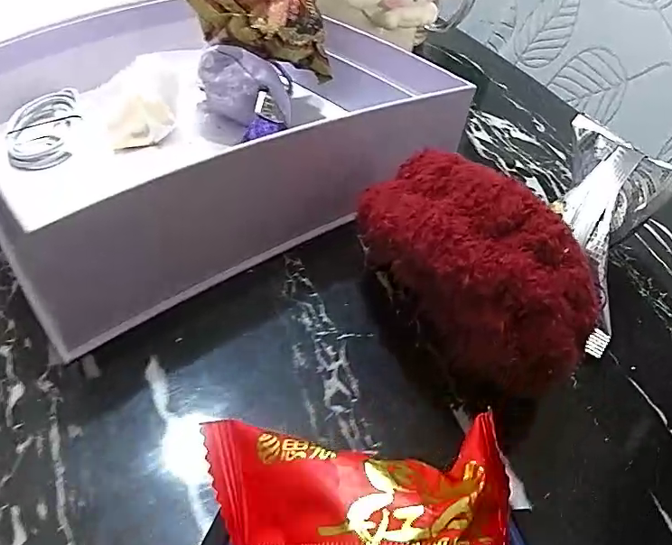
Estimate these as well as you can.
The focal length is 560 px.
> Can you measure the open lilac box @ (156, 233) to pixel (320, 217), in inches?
3.2
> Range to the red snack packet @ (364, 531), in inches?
3.4
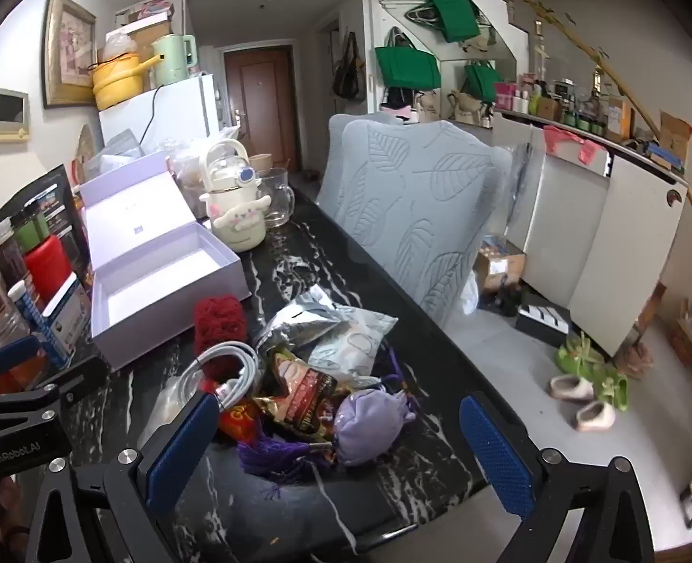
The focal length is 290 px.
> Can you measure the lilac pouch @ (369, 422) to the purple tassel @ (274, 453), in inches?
2.8
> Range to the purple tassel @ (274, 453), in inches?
6.9
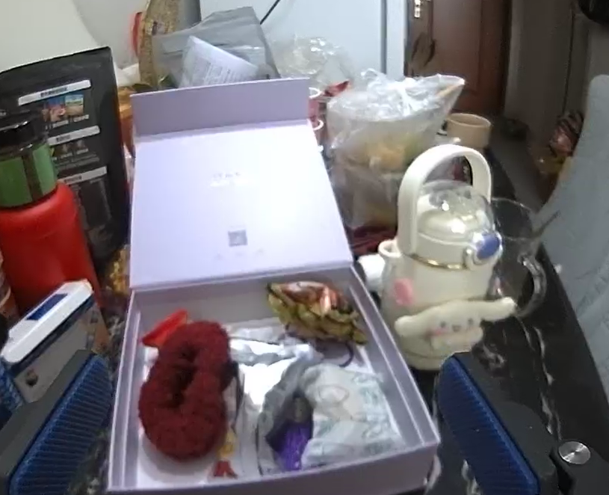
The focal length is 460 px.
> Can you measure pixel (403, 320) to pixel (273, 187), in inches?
8.8
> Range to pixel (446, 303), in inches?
13.7
